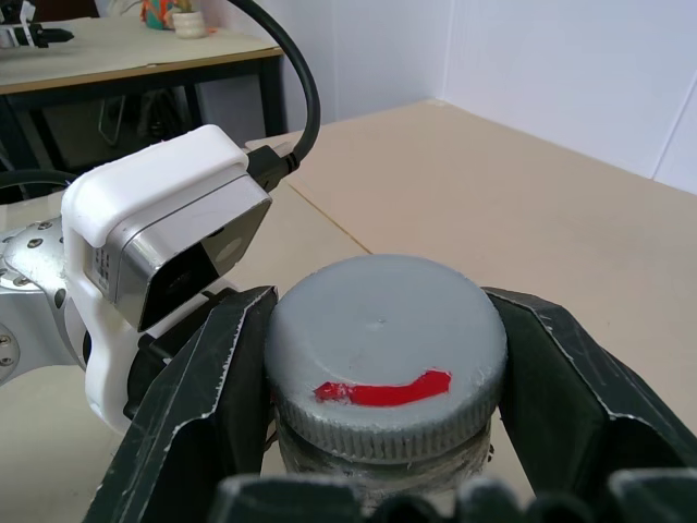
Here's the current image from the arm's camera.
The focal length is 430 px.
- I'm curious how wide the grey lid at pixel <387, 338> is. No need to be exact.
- About 44 millimetres across.
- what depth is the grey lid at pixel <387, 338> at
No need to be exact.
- Roughly 79 millimetres.
